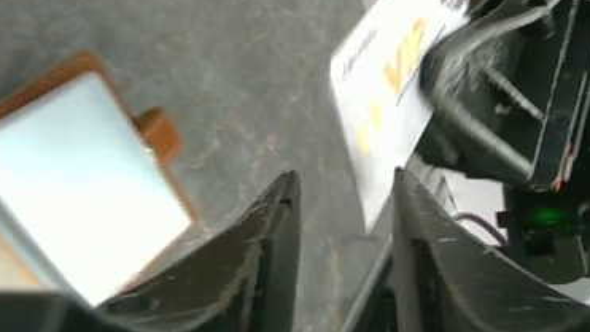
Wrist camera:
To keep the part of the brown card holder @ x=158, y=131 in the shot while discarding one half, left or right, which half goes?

right

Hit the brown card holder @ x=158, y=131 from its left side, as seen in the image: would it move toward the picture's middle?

yes

